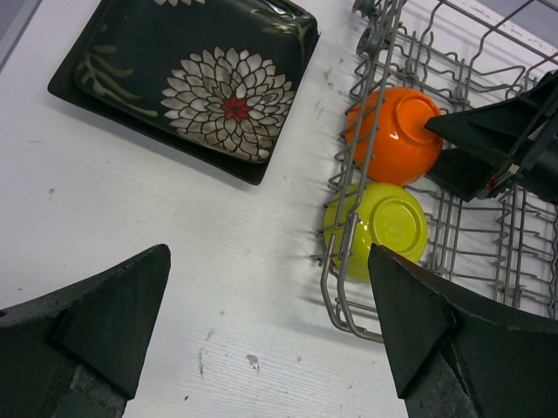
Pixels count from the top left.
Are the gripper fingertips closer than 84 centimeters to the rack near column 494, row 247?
Yes

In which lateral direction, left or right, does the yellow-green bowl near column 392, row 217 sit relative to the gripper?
Right

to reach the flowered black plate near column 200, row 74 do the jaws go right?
No

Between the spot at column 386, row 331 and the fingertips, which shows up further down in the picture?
The spot at column 386, row 331

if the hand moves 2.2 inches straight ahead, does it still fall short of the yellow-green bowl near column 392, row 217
Yes

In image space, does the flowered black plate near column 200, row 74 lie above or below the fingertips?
Above

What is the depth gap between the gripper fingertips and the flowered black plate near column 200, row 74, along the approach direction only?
Approx. 253 millimeters

